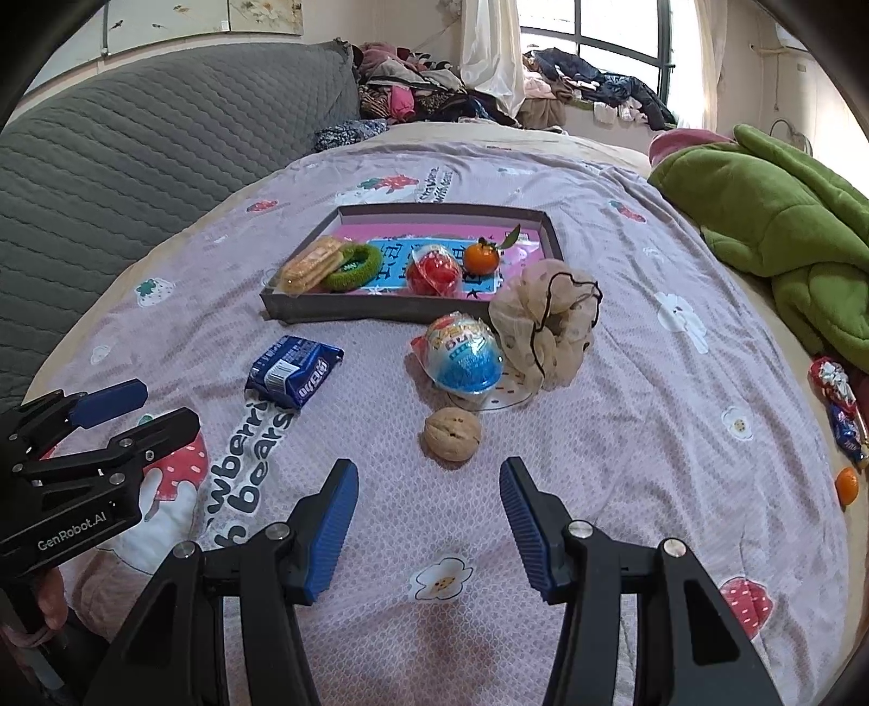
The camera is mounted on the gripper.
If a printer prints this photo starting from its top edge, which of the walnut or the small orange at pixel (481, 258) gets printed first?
The small orange
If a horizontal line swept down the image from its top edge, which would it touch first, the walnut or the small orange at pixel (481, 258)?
The small orange
